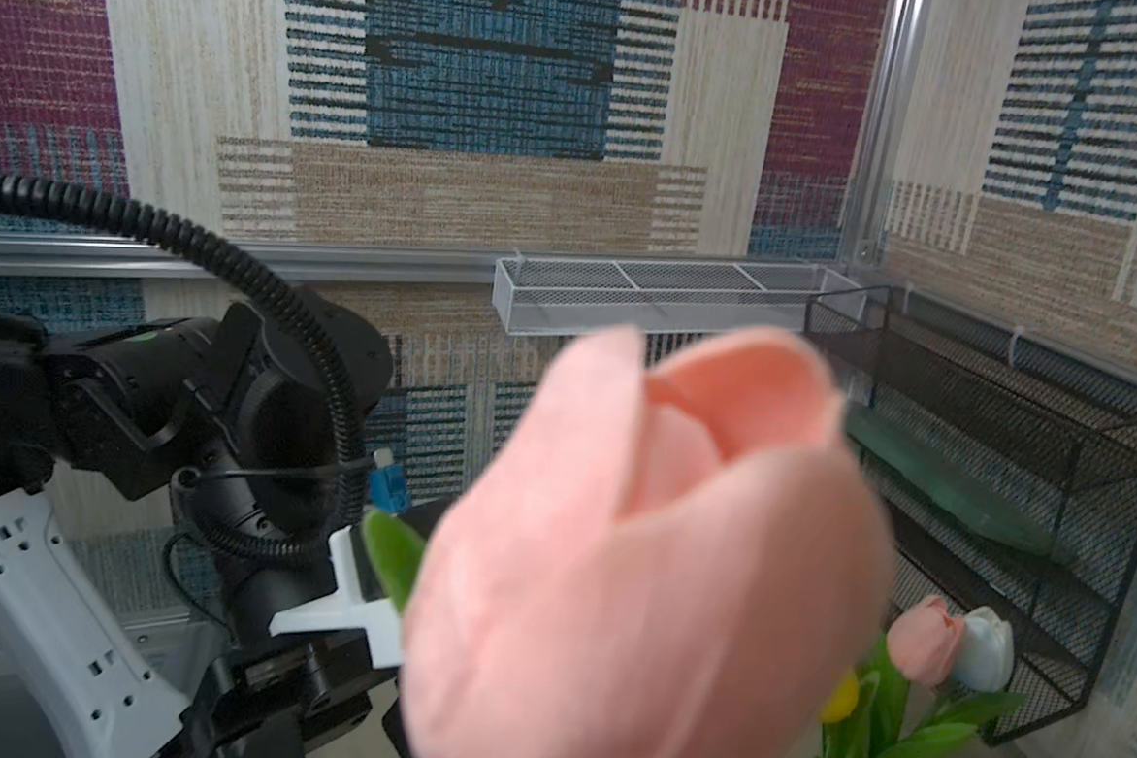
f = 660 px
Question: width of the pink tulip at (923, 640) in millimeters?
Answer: 39 millimeters

